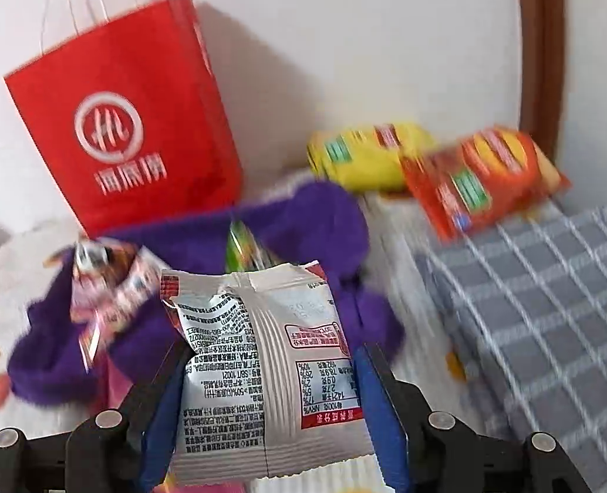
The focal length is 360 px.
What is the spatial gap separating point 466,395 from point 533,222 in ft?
0.615

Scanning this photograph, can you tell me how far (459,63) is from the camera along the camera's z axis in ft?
1.470

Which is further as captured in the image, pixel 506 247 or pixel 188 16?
pixel 188 16

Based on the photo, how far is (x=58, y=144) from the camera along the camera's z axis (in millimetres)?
349

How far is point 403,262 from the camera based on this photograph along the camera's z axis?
0.330 m

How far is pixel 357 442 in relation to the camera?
0.104m

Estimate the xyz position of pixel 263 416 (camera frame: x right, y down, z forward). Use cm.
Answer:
(-1.1, 4.9, 9.6)

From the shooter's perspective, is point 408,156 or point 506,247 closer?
point 506,247

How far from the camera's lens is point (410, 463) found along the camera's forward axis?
0.216 feet

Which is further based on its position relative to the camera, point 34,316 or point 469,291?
point 34,316

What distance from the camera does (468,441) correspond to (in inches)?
2.63

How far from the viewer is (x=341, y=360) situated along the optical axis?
11.2 cm

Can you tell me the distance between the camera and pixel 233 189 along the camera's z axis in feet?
1.456

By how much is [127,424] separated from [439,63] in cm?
54.2

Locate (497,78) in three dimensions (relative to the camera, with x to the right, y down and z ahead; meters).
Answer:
(0.306, -0.261, 0.462)

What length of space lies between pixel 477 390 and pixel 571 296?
0.381 feet

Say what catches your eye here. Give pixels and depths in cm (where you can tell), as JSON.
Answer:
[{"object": "folded grey checked cloth", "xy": [592, 328]}, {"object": "white snack packet", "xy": [269, 387], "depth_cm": 10.0}]

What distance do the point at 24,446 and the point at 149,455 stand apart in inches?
1.25
